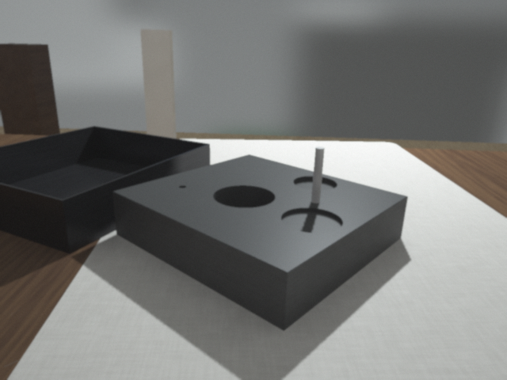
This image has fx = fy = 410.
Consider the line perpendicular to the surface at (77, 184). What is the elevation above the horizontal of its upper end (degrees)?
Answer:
around 90°
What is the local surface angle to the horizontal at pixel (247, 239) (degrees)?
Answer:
around 0°
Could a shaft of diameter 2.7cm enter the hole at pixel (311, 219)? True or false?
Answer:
true
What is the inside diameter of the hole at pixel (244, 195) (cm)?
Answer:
around 4.5cm
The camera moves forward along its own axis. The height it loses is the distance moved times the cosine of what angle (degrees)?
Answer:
around 70°
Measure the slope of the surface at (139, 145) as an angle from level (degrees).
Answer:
around 90°
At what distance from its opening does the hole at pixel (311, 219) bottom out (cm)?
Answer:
around 0.3cm
